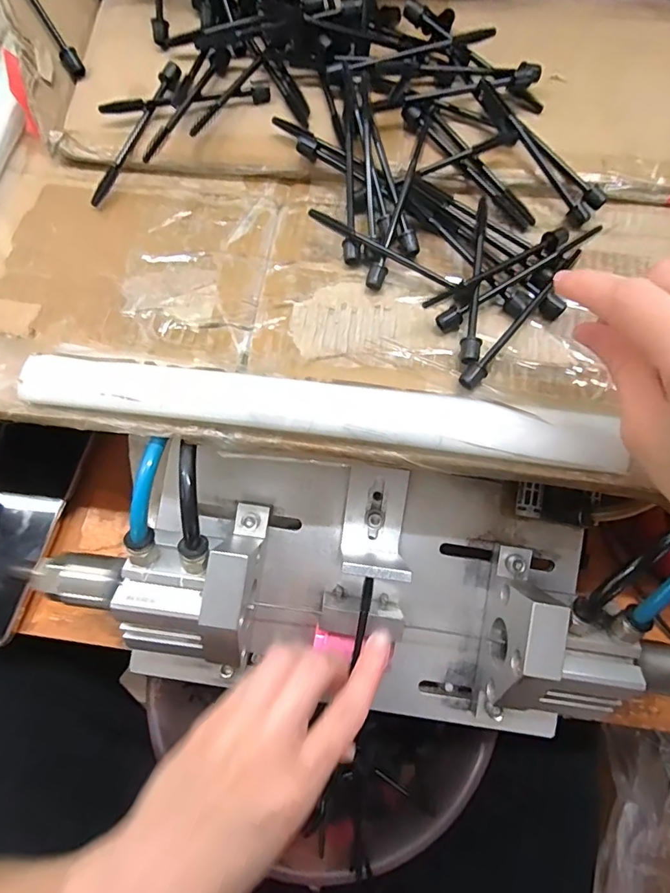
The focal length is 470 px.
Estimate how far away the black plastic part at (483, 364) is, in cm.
24.4
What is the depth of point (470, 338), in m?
0.244
